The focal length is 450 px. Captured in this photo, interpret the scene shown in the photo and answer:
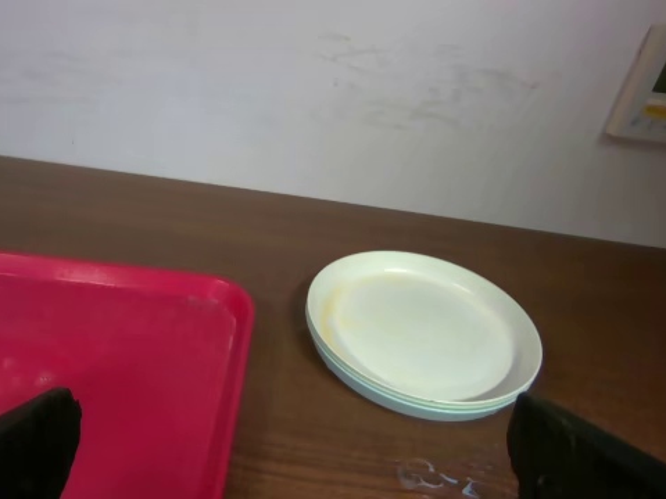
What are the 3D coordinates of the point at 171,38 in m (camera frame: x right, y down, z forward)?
(-0.198, -0.259, 0.532)

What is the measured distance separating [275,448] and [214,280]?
163 millimetres

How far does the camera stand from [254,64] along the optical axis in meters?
0.549

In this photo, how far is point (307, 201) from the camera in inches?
24.36

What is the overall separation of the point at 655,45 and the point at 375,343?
1.598 ft

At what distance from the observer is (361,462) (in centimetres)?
28.2

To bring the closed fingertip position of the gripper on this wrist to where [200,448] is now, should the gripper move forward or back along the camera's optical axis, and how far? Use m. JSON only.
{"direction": "forward", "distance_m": 0.170}

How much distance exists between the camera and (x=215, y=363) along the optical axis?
326mm

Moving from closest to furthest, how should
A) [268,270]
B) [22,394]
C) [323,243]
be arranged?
[22,394], [268,270], [323,243]

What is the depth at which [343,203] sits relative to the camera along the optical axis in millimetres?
634

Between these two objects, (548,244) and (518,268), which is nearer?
(518,268)

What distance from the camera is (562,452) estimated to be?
8.0cm

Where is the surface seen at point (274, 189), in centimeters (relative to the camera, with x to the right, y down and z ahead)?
(-8.4, -8.5, 62.8)

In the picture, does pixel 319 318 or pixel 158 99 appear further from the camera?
pixel 158 99

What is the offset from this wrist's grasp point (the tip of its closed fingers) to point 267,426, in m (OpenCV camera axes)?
(-0.034, 0.081, 0.196)

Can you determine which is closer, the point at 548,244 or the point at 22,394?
the point at 22,394

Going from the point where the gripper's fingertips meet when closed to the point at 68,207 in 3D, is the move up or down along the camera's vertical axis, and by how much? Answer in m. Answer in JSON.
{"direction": "up", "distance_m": 0.084}

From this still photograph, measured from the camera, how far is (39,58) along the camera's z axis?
21.17 inches

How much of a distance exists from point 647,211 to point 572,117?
0.184 metres

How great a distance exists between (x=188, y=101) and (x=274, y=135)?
0.119 meters

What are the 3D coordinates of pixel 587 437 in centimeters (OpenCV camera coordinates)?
(4.0, 3.0, 7.5)

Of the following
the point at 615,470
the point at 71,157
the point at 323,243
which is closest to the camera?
the point at 615,470

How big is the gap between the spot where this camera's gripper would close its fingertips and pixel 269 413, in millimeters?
222

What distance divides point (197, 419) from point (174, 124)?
1.397 ft

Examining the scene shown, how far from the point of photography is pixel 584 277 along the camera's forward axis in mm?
557

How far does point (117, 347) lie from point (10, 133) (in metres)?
0.455

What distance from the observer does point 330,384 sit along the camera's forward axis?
333 millimetres
